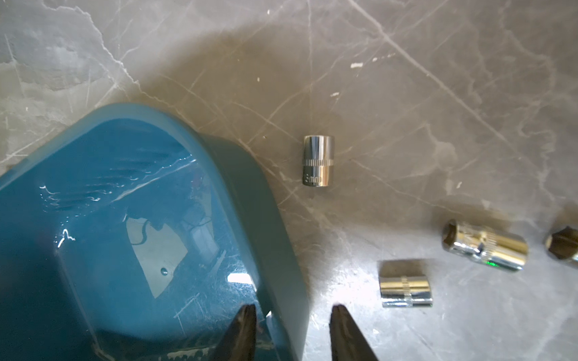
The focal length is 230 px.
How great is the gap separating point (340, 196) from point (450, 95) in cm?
7.3

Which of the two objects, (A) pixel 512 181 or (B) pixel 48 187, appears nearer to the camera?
(A) pixel 512 181

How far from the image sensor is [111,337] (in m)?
0.200

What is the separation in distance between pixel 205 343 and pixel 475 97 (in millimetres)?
231

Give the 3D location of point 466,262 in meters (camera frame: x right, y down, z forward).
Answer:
(0.097, 0.042, 0.125)

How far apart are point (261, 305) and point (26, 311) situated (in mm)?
223

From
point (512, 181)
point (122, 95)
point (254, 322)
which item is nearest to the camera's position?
point (254, 322)

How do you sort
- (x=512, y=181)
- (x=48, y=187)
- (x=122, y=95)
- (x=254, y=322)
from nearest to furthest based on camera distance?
(x=254, y=322) < (x=512, y=181) < (x=48, y=187) < (x=122, y=95)

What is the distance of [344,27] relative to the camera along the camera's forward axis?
0.127 meters

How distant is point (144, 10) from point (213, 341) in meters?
0.229

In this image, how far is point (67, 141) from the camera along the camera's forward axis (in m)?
0.100

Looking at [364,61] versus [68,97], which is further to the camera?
[68,97]

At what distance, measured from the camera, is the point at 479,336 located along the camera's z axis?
0.127 m

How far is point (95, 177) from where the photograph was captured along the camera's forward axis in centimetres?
14.7

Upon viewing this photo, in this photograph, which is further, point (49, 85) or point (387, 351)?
point (49, 85)

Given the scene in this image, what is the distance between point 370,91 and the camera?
127mm

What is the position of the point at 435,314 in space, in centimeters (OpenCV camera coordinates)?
(8.5, 7.3, 13.2)

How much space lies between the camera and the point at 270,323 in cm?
8.0

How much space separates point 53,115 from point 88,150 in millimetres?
139

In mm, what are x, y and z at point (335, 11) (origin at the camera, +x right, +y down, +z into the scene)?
(25, -86, 127)

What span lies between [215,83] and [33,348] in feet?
0.773

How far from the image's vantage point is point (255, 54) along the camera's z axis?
14.2cm

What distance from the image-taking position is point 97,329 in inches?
7.98
